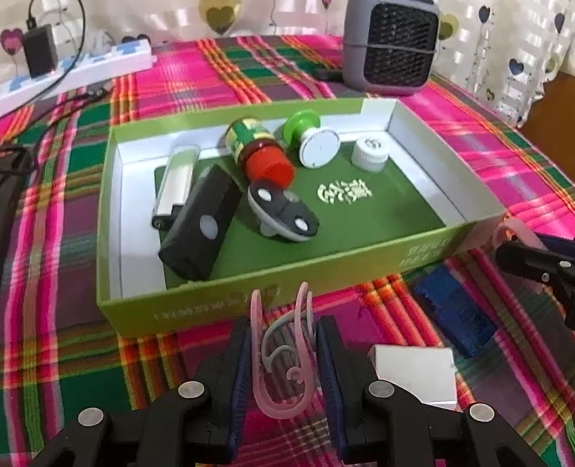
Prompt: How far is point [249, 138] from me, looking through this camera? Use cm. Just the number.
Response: 20.9

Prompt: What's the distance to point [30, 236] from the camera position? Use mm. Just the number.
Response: 177

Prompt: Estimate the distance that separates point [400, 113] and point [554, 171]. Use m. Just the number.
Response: 0.237

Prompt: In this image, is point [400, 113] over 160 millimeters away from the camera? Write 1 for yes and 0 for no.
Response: 1

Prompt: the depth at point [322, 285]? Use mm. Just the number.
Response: 163

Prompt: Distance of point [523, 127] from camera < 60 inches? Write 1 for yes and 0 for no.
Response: 1

